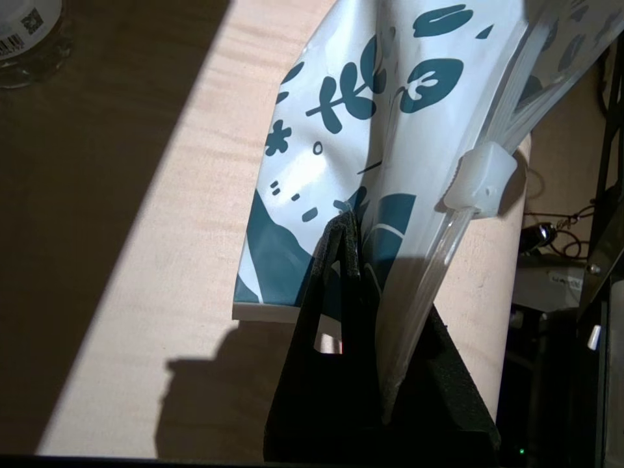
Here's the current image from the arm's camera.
what depth is the spot at pixel (x=134, y=153) at
Tell me briefly.

The camera is 22.1 centimetres from the spot at pixel (x=134, y=153).

Measure how much further back the bag seen at (x=354, y=97) is relative to the white zip slider seen at (x=480, y=179). Tell me briefly.

The bag seen at (x=354, y=97) is farther by 6.4 centimetres.

depth of the spot at pixel (x=1, y=93)
Tell me briefly.

I'd estimate 22.1 centimetres.

What's the camera depth reading for the spot at pixel (x=177, y=109)? Tell me briefly.

Maybe 23.1 centimetres.

What is the depth value of the spot at pixel (x=80, y=305)? Tell me briefly.

19.6 centimetres from the camera.

distance camera the spot at pixel (x=322, y=199)
Tell me briefly.

Somewhere near 13.2 centimetres.

Who is nearer to the camera, the spot at pixel (x=394, y=262) or the spot at pixel (x=568, y=314)? Tell me briefly.

That would be the spot at pixel (x=394, y=262).

